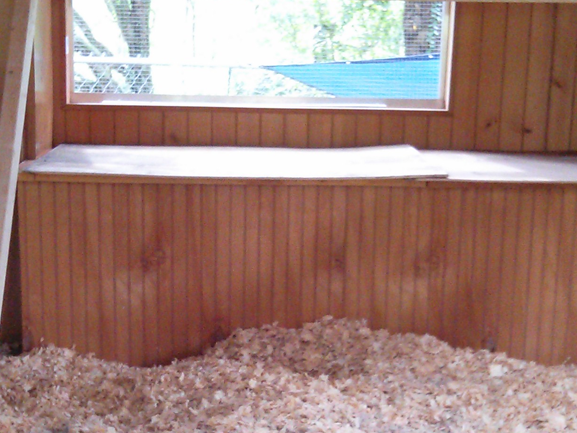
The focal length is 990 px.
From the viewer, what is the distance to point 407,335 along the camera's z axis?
2.80 meters

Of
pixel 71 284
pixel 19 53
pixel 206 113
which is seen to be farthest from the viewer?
pixel 206 113

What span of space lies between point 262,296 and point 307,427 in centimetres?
58

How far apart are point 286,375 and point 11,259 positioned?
3.35 ft

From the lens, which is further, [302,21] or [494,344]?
[302,21]

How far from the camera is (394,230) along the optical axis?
2.79 meters

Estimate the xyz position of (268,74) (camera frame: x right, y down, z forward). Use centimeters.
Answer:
(-7, -48, 338)

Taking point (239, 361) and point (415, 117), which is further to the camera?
point (415, 117)

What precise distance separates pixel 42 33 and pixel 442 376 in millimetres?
1599

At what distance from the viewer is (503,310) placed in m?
2.84

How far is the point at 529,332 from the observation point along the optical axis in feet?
9.33

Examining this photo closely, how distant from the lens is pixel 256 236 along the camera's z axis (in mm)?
2773

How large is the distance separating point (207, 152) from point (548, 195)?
1.07 metres

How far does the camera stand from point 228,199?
2.75 m

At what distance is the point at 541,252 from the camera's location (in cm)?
282

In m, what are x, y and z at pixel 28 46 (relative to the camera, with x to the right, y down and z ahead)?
(-0.62, -0.40, 2.36)

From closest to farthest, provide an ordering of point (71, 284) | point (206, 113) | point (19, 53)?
point (19, 53)
point (71, 284)
point (206, 113)

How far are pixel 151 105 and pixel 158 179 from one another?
667 millimetres

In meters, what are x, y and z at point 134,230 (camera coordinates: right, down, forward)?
(-0.43, 0.04, 2.74)

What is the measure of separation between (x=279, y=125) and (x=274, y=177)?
0.66 meters

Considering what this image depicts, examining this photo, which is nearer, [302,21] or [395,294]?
[395,294]

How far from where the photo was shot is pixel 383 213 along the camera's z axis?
2778 mm

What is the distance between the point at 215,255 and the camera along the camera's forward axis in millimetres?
2779
